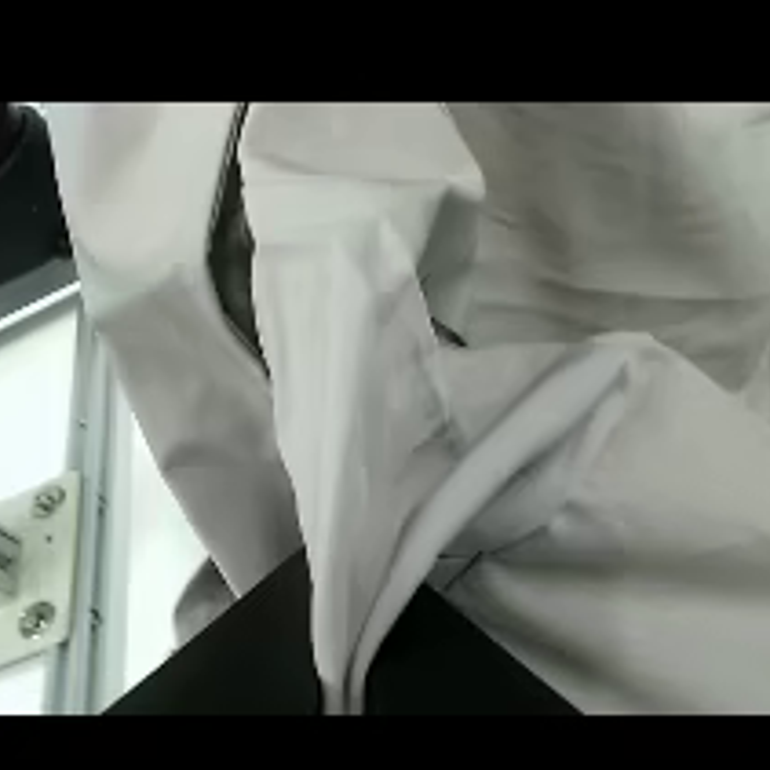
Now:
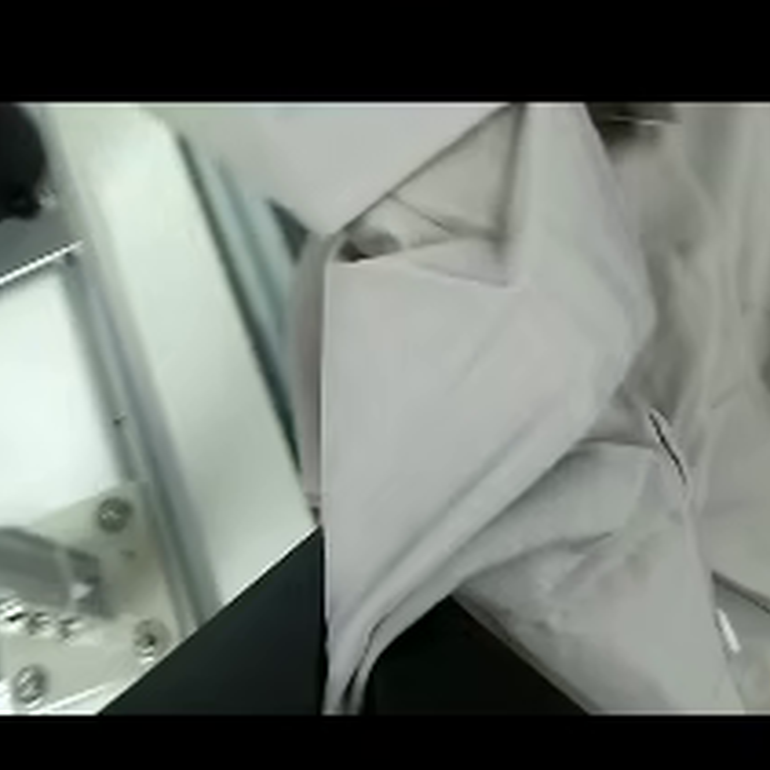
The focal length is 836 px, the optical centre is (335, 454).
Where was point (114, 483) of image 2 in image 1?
[60, 473]
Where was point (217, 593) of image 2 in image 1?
[114, 581]
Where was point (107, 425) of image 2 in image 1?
[72, 427]
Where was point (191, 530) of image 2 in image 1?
[110, 522]
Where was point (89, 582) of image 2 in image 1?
[4, 560]
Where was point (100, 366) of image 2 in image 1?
[82, 376]
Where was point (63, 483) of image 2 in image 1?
[21, 475]
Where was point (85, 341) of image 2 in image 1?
[78, 355]
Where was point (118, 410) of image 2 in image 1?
[84, 412]
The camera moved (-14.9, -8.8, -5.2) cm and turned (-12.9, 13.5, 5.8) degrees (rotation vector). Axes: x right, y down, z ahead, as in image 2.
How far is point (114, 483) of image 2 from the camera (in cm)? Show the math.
Same point in image 1: (60, 473)
Lens distortion: small
Without the rotation = (60, 473) rotated by (12.9, -13.5, -5.8) degrees = (-196, 316)
Parallax in x = -196 − 114 = -310 px
Pixels from centre = -196 − 335 = -531 px
Depth = (focal length × move right − pixels from centre × move ahead) / parallax = (836 × (-14.9) − (-531) × (-5.2)) / (-310) = (-12456.4 − 2761.2) / (-310) = -15217.6 / (-310) = 49.1 cm
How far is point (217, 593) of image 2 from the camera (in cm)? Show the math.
Same point in image 1: (114, 581)
Lens distortion: small
Without the rotation = (114, 581) rotated by (12.9, -13.5, -5.8) degrees = (-105, 428)
Parallax in x = -105 − 217 = -322 px
Pixels from centre = -105 − 335 = -440 px
Depth = (focal length × move right − pixels from centre × move ahead) / parallax = (836 × (-14.9) − (-440) × (-5.2)) / (-322) = (-12456.4 − 2288) / (-322) = -14744.4 / (-322) = 45.8 cm
